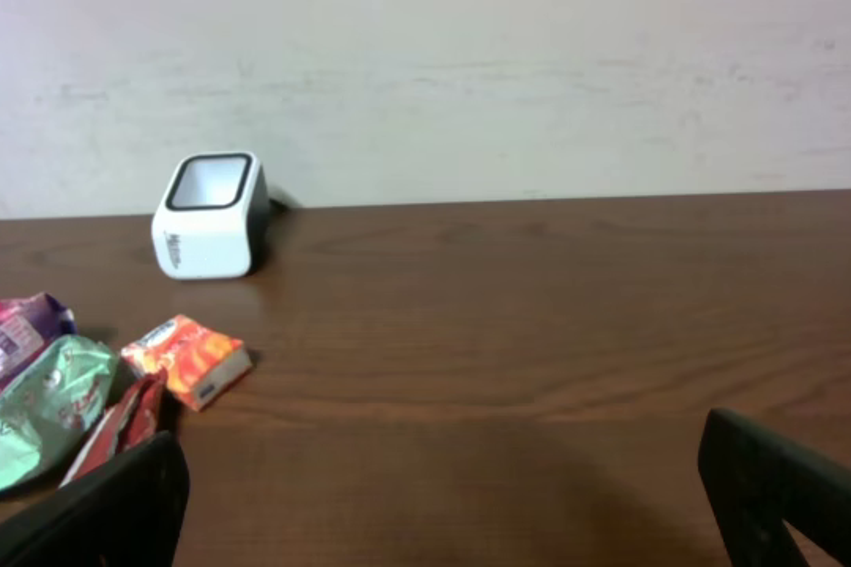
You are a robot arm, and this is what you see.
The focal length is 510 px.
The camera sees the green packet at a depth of 306 mm.
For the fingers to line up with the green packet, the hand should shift 232 mm to the left.
